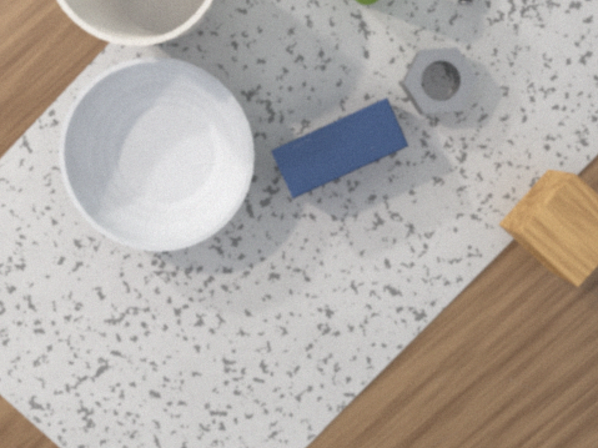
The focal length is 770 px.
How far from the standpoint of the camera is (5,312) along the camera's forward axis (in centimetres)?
50.1

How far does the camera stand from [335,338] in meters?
0.504

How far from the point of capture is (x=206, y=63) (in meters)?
0.482

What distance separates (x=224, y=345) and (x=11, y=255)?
5.77 inches

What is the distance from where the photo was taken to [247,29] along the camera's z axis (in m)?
0.480

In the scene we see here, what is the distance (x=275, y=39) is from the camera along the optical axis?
481mm

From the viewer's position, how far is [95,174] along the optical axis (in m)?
0.477

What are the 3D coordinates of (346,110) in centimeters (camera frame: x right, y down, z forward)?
(3.0, -7.2, 48.6)

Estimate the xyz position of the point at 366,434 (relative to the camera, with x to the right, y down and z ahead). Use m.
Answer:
(0.045, 0.140, 0.514)

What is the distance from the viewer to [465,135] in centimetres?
48.8

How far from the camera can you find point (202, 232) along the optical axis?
464 millimetres

